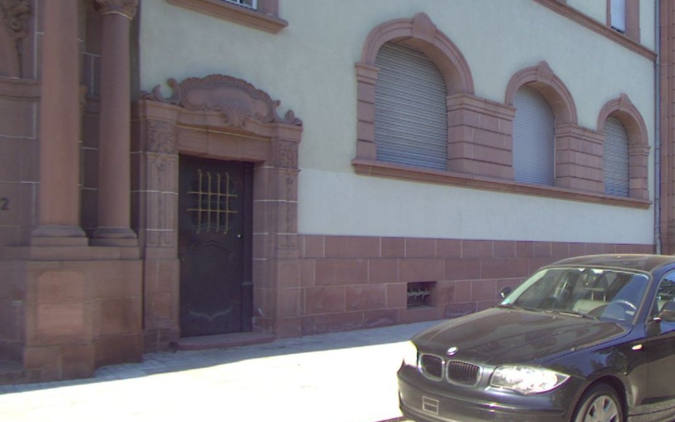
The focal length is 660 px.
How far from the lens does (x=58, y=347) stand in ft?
21.8

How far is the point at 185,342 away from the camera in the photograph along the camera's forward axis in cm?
831

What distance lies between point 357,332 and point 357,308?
0.63 m

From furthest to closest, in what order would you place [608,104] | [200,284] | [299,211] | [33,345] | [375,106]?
[608,104]
[375,106]
[299,211]
[200,284]
[33,345]

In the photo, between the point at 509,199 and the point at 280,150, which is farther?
the point at 509,199

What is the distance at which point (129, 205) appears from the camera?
25.4ft

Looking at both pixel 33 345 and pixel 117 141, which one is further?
pixel 117 141

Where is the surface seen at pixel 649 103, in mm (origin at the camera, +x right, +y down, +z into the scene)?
(8709, -2883, 17837)

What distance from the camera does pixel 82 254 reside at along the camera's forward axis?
685cm

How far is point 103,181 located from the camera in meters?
7.59

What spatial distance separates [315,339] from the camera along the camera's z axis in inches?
356

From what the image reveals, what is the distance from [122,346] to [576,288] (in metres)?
4.90

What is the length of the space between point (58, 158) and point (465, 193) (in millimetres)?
7551

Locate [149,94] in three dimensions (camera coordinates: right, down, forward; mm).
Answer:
(-2230, -1332, 8196)

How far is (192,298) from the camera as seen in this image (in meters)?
8.97

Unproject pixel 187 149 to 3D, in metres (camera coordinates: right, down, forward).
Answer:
(-1.92, -0.76, 8.80)

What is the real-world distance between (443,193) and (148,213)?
5.67 metres

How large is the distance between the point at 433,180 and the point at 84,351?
267 inches

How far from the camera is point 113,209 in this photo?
7571mm

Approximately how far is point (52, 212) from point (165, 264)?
1684 mm

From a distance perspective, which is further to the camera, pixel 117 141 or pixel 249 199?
pixel 249 199

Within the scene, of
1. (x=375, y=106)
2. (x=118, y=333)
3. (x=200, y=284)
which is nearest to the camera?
(x=118, y=333)

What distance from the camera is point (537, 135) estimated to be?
14672 mm
